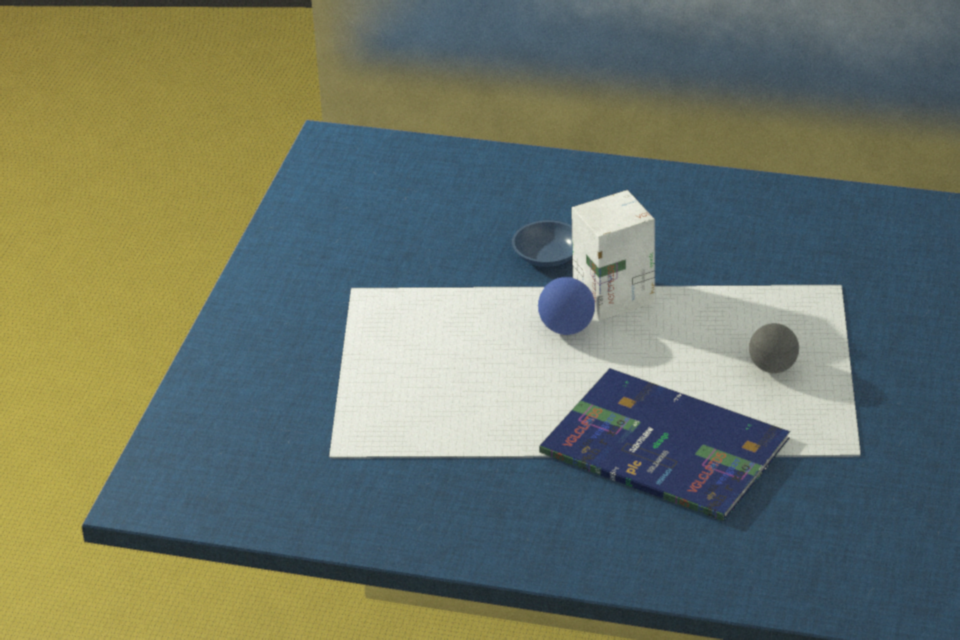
Does the gap between the lens and point (255, 374) exceed 2m? True or false?
true

What's the as-the-crow-flies distance from the bowl seen at (544, 243) to the ball seen at (774, 348) in m?
0.38

The box seen at (614, 253) further away than point (232, 161)? True or false?
false

Depth of the ball seen at (774, 348) from the viewer in m?
2.95

Estimate the camera's range to the bowl seen at (544, 243). (in m)
3.20

Would you say point (526, 143) or point (755, 331) is farther from the camera?
point (526, 143)

Which is nearer to the camera, would you say: point (564, 555) or point (836, 2)?
point (564, 555)

